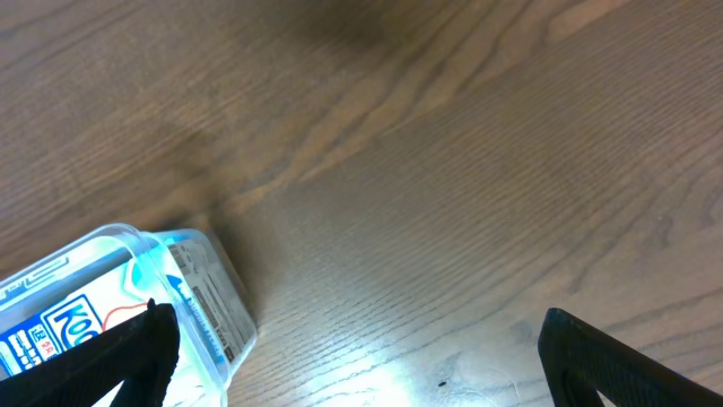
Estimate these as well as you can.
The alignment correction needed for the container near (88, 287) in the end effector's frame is 208mm left and 104mm down.
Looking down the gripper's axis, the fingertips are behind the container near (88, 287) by 153mm.
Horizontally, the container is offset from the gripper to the left.
